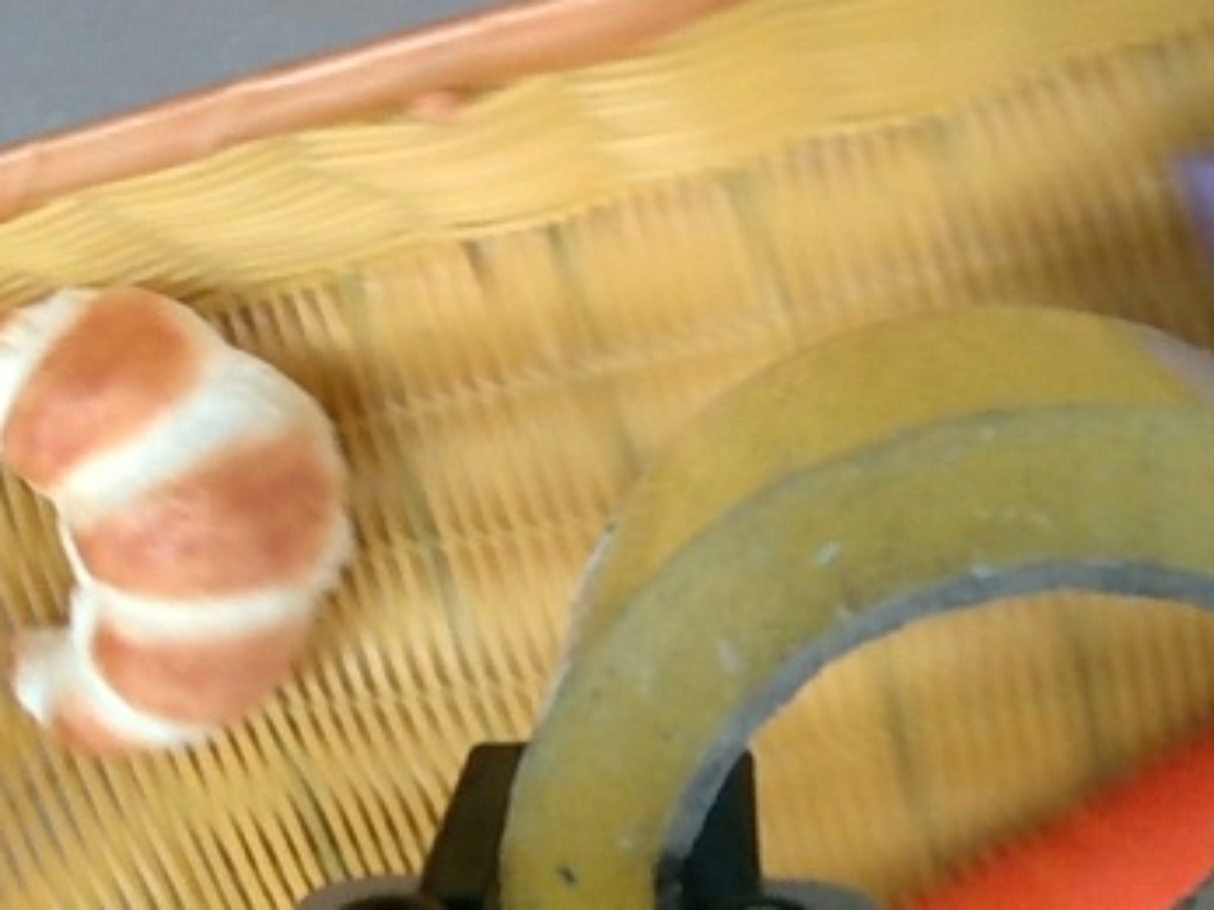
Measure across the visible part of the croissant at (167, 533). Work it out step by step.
Physical size ≈ 9.2 cm
Edges: (97, 290), (224, 727)
Size in the image = √((224 - 97)² + (727 - 290)²) = 455 px
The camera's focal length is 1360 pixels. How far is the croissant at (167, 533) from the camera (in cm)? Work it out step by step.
Depth = focal length × physical size / size in the image = 1360 × 9.2 / 455 = 27.5 cm
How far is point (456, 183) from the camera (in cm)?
27.0
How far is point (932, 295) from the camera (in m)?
0.290
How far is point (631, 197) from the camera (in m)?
0.291
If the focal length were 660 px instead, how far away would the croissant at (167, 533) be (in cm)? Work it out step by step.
Depth = focal length × physical size / size in the image = 660 × 9.2 / 455 = 13.3 cm
